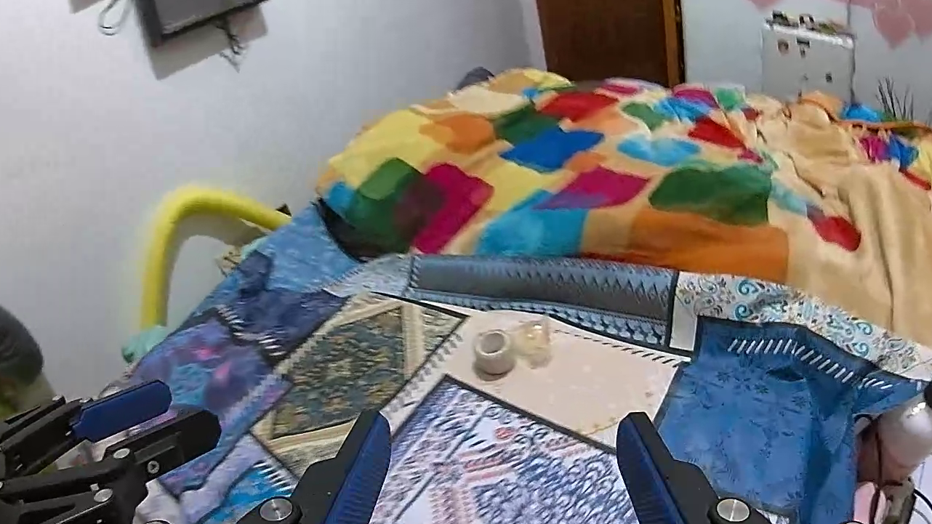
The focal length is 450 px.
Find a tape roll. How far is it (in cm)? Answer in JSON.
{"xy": [494, 352], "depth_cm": 41.5}
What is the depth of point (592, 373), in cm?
38.5
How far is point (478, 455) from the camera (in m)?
0.346
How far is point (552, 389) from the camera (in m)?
0.382
